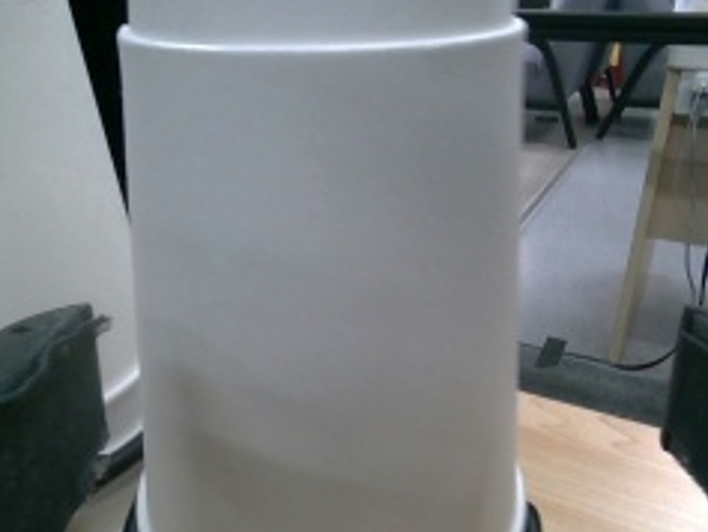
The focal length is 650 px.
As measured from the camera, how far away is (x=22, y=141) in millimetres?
140

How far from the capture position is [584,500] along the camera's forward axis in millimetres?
322

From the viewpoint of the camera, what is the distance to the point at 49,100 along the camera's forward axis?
0.144 metres

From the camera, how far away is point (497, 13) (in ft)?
0.302

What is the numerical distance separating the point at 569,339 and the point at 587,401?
0.243 meters

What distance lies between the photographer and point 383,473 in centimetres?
10.2

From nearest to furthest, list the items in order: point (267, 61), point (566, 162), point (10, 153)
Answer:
1. point (267, 61)
2. point (10, 153)
3. point (566, 162)

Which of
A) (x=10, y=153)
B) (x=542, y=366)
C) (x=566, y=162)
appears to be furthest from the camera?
(x=566, y=162)

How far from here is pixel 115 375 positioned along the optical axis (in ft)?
0.557

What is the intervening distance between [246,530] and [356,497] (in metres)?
0.021

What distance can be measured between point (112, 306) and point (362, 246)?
0.100 metres

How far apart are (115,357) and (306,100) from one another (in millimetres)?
113

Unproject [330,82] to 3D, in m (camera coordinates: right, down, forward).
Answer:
(-0.003, -0.023, 0.082)

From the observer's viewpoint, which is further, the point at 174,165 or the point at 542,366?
the point at 542,366

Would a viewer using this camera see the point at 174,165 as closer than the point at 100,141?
Yes

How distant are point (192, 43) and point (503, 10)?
4.3cm

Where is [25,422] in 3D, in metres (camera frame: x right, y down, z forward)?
(-0.037, 0.018, 0.070)

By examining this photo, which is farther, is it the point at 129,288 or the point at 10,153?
the point at 129,288

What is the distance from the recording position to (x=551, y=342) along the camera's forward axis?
1646mm

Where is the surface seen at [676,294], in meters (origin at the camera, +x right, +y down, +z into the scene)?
(0.889, 0.081, 1.821)

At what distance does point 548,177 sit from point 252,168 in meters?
2.817

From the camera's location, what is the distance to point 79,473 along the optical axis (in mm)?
82

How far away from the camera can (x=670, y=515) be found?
12.30 inches
